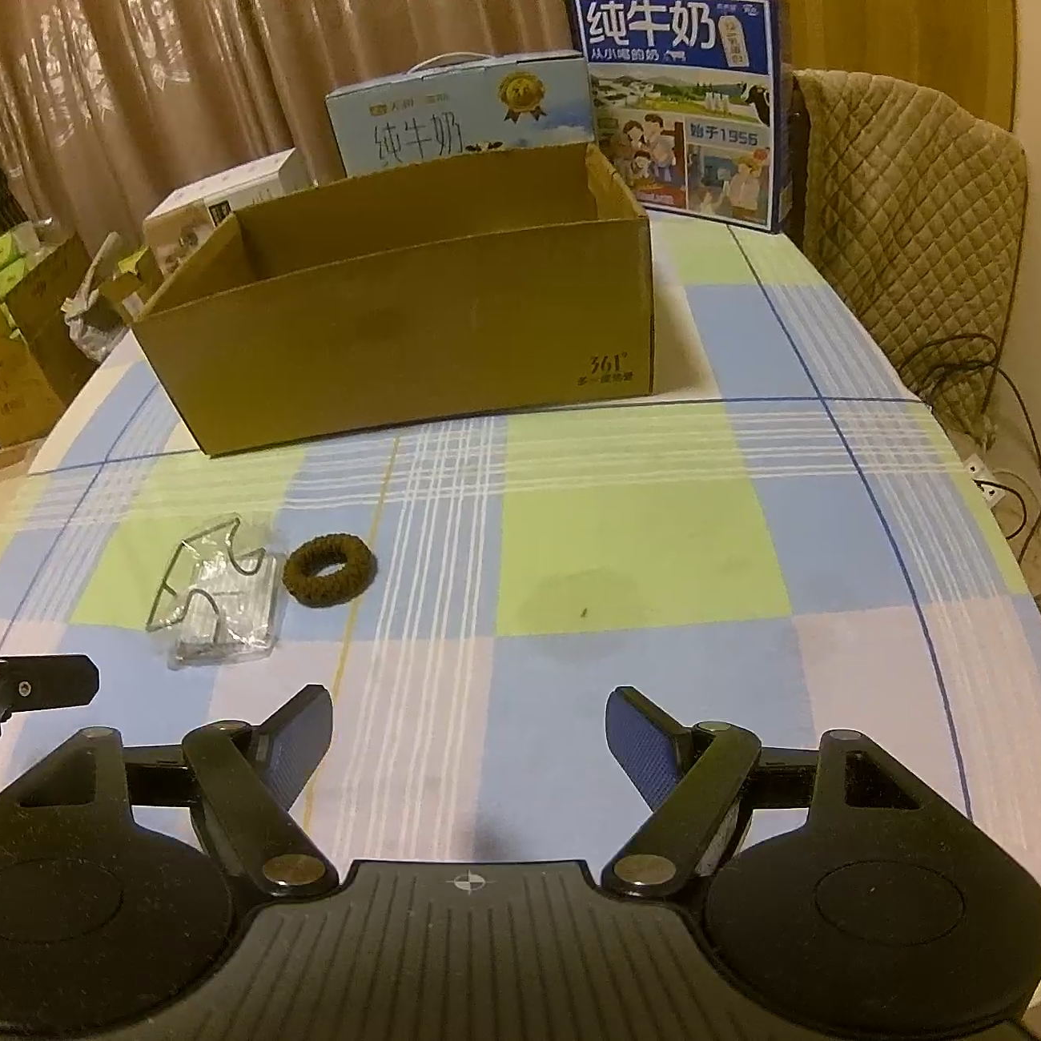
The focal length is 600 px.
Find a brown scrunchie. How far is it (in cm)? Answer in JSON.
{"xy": [311, 591], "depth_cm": 30.8}
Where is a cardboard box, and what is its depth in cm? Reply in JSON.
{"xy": [468, 283], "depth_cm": 31.6}
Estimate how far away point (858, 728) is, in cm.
21.6
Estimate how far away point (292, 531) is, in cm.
35.8
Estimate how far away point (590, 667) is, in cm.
26.5
